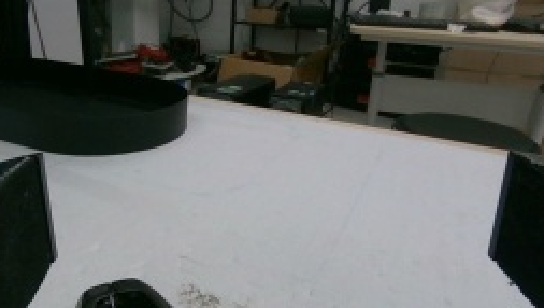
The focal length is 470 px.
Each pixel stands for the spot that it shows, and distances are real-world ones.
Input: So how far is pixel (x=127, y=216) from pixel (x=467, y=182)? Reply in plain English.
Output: roughly 0.239 m
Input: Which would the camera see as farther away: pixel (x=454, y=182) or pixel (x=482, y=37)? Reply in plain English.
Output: The more distant is pixel (x=482, y=37).
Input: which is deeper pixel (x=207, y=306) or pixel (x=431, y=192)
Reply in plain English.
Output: It would be pixel (x=431, y=192).
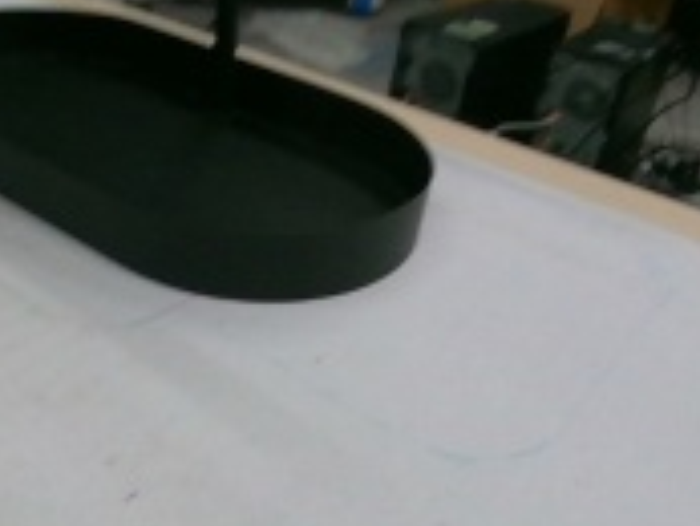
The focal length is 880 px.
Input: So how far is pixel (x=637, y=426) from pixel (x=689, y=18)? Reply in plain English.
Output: roughly 2.690 m
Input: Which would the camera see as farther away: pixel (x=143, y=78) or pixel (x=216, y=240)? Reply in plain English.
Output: The more distant is pixel (x=143, y=78).
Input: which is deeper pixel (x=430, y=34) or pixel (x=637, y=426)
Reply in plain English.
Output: It would be pixel (x=430, y=34).
